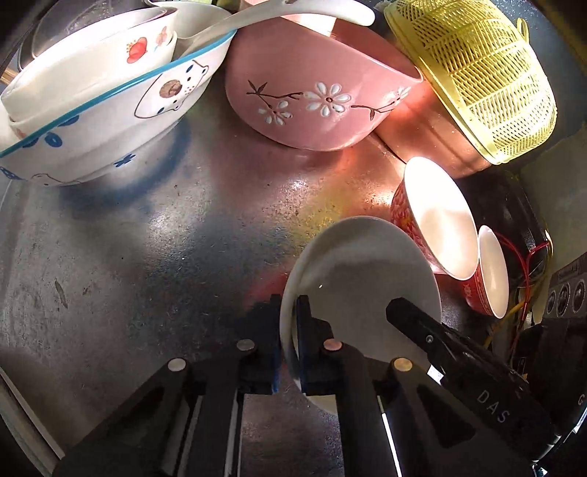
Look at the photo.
Which is closest to the camera between the spot at pixel <350, 296> and the spot at pixel <377, 62>?

The spot at pixel <377, 62>.

Is the spot at pixel <114, 241> less than 9 cm out from the lens? Answer yes or no.

No.

Camera-to-spot at pixel <431, 281> range (cm)? No need to be exact.

13 cm.

The spot at pixel <265, 102>: more than 30 cm from the lens or not? Answer yes or no.

No.

